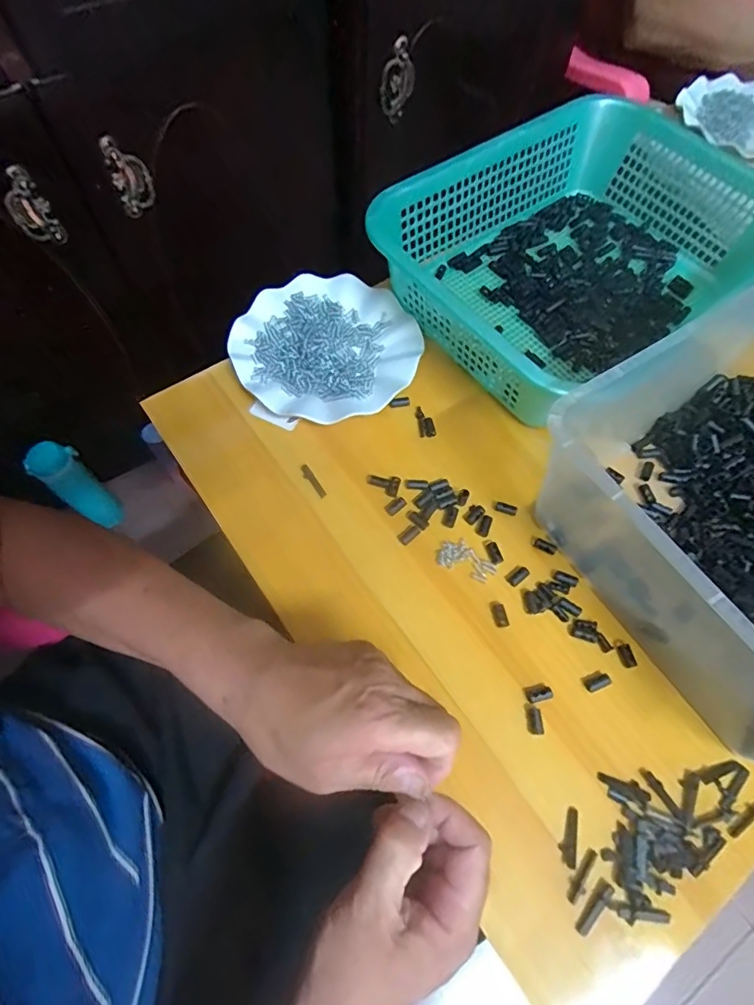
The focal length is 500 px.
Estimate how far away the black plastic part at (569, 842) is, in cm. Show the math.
Opposite edges: (570, 806), (568, 868)
True span ≈ 4.3 cm
Span in pixels = √((570 − 568)² + (868 − 806)²) = 62 px
Depth = focal length × true span / span in pixels = 500 × 4.3 / 62 = 34.7 cm
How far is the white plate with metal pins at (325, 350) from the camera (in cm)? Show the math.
Opposite edges: (226, 350), (424, 350)
True span ≈ 20.1 cm
Span in pixels = 424 − 226 = 198 px
Depth = focal length × true span / span in pixels = 500 × 20.1 / 198 = 50.8 cm
